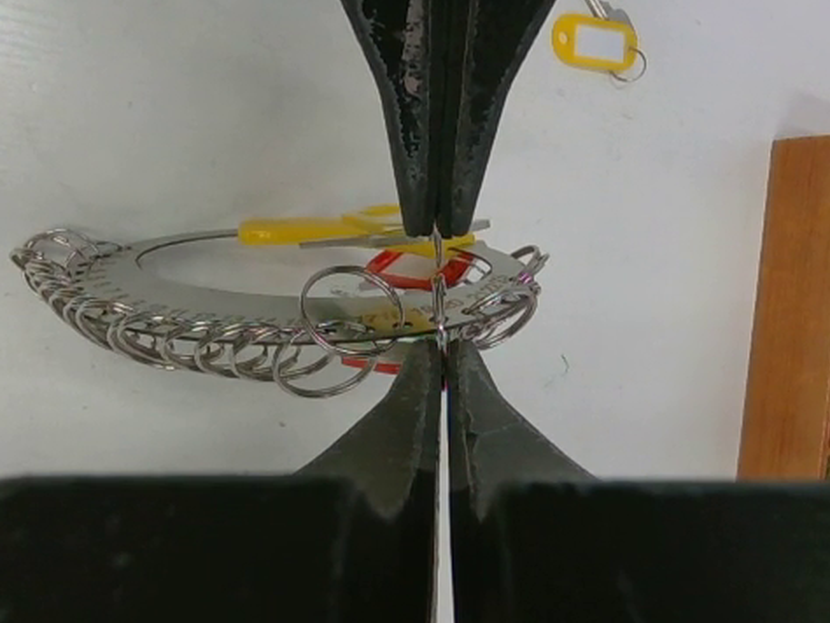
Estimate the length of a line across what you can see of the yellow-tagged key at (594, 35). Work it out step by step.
True size ≈ 2.4 cm
Edges: (589, 69), (598, 17)
Size in the image = √((598 − 589)² + (69 − 17)²) = 53 px
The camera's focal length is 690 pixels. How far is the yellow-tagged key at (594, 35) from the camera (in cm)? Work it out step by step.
Depth = focal length × true size ÷ size in the image = 690 × 2.4 ÷ 53 = 31.2 cm
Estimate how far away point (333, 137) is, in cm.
24.9
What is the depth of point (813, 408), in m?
0.36
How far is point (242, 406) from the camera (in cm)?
23.9
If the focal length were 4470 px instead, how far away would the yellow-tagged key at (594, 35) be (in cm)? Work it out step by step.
Depth = focal length × true size ÷ size in the image = 4470 × 2.4 ÷ 53 = 202.4 cm
